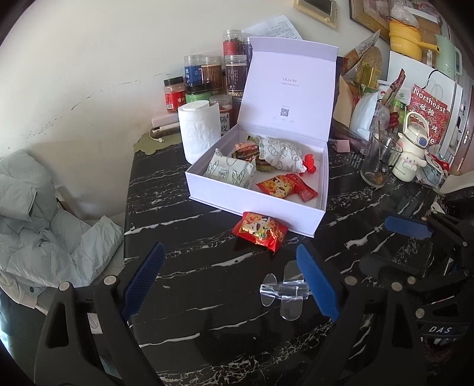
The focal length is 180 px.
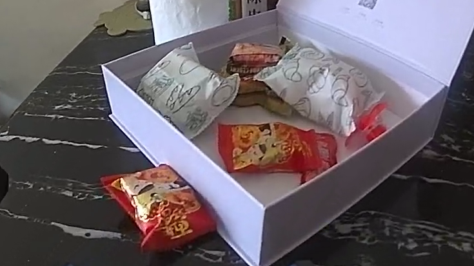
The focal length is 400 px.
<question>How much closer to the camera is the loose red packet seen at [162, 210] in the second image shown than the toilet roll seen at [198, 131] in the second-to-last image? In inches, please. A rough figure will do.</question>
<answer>4 inches</answer>
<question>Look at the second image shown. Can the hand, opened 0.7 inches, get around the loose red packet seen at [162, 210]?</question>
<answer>no</answer>
